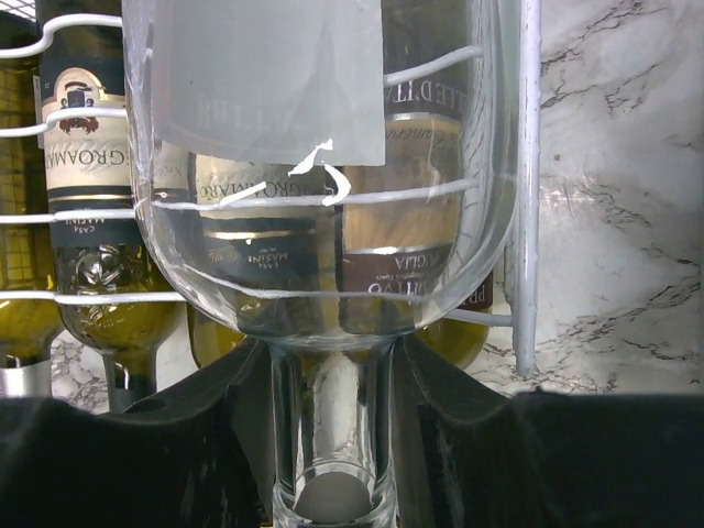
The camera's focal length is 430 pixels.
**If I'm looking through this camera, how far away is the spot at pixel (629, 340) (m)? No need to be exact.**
~0.23 meters.

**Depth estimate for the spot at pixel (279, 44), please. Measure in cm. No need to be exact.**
~9 centimeters.

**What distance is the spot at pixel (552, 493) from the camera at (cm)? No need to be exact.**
~3 centimeters.

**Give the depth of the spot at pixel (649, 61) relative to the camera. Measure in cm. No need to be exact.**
~22 centimeters.

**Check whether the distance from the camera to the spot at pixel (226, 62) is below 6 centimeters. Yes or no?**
No.

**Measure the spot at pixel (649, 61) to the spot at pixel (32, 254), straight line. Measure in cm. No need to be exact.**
~37 centimeters.

